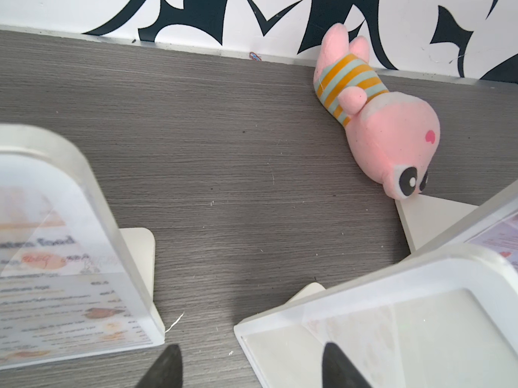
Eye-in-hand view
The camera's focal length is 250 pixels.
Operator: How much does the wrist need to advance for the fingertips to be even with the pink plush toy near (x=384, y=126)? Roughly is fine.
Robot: 0.23 meters from the fingertips.
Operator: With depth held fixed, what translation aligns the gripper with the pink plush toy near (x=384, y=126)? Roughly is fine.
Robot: I'd say 0.15 meters right and 0.04 meters up.
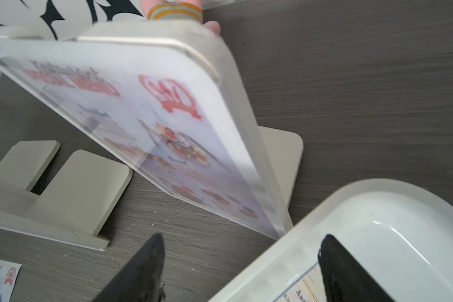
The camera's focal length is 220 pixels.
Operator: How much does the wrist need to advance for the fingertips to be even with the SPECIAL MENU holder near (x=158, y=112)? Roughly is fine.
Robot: 0.02 meters from the fingertips.
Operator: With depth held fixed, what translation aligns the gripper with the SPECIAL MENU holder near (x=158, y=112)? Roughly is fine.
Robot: I'd say 0.04 meters left and 0.05 meters up.
